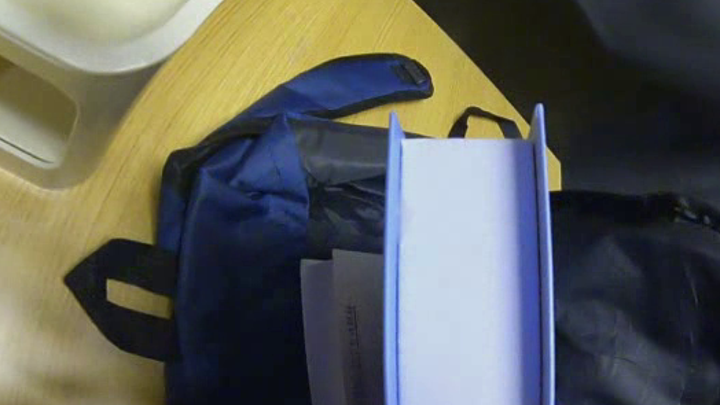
Am I right that the black strap buckle seen at (120, 295) is closer to the camera than the thick lilac-covered book seen at (467, 343), or not?
No.

Report the point-to-point distance between point (691, 33) and the black strap buckle seen at (120, 295).
59.3 centimetres

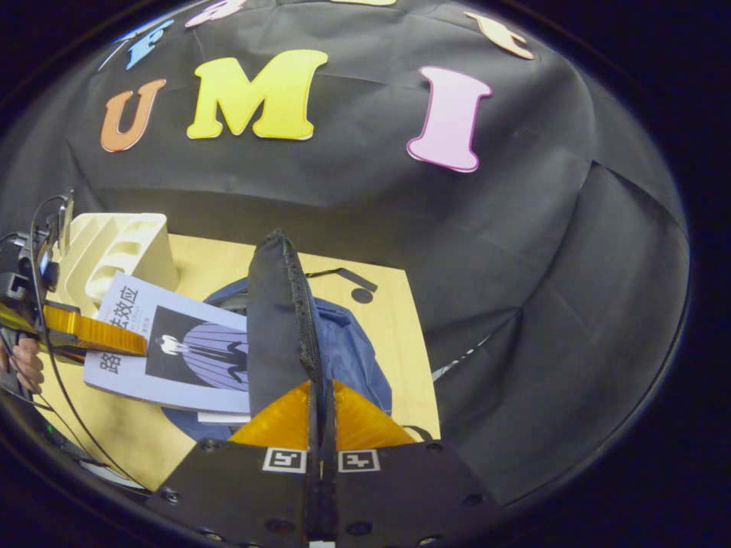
Am I right that point (513, 313) is closer to the camera than the schoolbag seen at (351, 357), or not?
No.

Report the point-to-point distance between point (279, 371) and the schoolbag seen at (351, 357).
27.8 centimetres

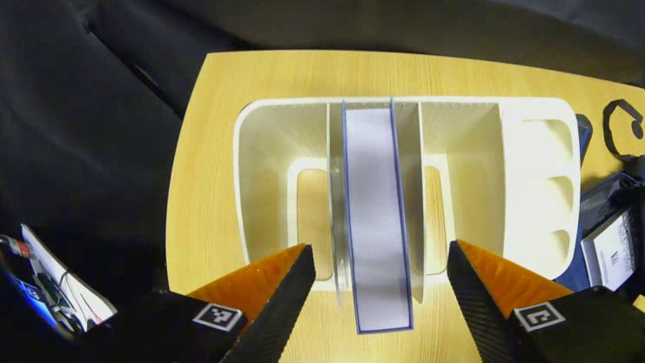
Am I right that the white bookshelf seen at (537, 182) is closer to the camera than the blue schoolbag seen at (598, 199), or not?
Yes.

Report the point-to-point distance between the wooden table seen at (206, 164) and the white bookshelf seen at (537, 182).
42.3 centimetres

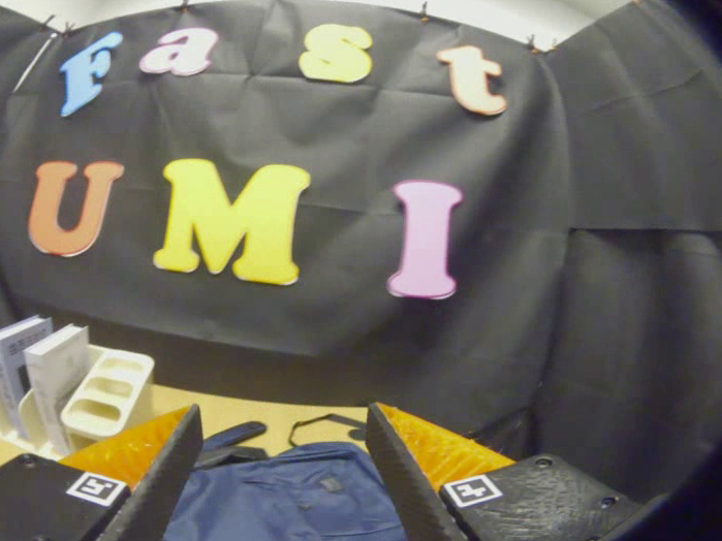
Am I right that point (304, 122) is closer to the camera than the blue schoolbag seen at (287, 510), or not?
No.

Report the point-to-point distance between point (474, 300) and the blue schoolbag seen at (287, 510).
64.8 centimetres

